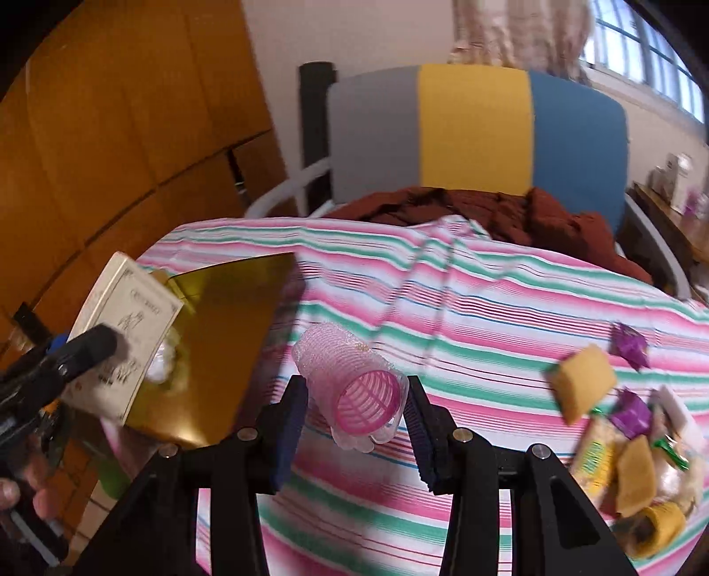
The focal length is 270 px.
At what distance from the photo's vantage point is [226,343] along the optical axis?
0.331 m

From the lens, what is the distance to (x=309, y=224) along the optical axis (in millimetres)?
513

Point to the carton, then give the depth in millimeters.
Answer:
(124, 328), 119 millimeters

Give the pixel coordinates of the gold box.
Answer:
(221, 336)

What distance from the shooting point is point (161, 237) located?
2.784 feet

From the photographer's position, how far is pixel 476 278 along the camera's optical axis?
33.0cm

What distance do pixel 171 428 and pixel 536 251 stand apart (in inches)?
22.17

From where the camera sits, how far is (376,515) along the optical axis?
16.7cm

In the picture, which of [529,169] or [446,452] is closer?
[446,452]

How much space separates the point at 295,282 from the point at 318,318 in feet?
0.179

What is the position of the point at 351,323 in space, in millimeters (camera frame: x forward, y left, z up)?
(317, 2, -15)

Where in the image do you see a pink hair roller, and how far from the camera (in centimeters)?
(354, 381), 10.2 centimeters

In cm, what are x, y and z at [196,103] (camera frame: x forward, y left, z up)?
(76.4, 66.4, 87.8)

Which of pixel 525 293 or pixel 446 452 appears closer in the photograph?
pixel 446 452

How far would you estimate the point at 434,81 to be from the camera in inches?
24.13

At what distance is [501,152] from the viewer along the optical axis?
2.114ft

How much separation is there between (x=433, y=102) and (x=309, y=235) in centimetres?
65.0

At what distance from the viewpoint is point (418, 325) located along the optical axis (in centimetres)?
29.3

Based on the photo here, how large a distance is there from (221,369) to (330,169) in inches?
36.51

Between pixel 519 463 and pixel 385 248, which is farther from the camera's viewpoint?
pixel 385 248
